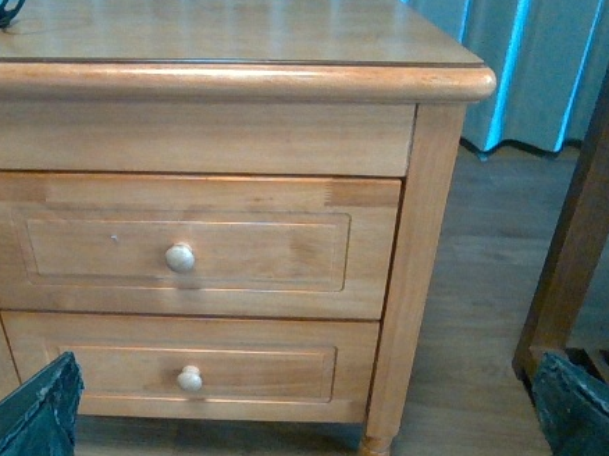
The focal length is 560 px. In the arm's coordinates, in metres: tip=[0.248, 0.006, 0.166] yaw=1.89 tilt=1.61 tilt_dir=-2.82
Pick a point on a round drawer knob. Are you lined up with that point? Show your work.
Round drawer knob: pixel (181, 256)
Spot straight below the gripper: below the picture
Error right in the picture ~ -0.076 m
Error up in the picture ~ 0.357 m
Picture right, in the arm's axes = (cos(yaw), sin(yaw)) = (cos(1.89), sin(1.89)) = (-0.314, 0.949)
Picture up, in the arm's axes = (-sin(yaw), cos(yaw)) = (-0.949, -0.314)
Move = error right * picture right + error up * picture up = -0.076 * (-0.314, 0.949) + 0.357 * (-0.949, -0.314) = (-0.315, -0.184) m
Goal = tip + move = (0.248, 0.006) + (-0.315, -0.184) = (-0.067, -0.178) m
Length of the move = sqrt((-0.315)**2 + (-0.184)**2) = 0.365 m
Lined up (within 0.02 m)? 0.365 >= 0.02, so no
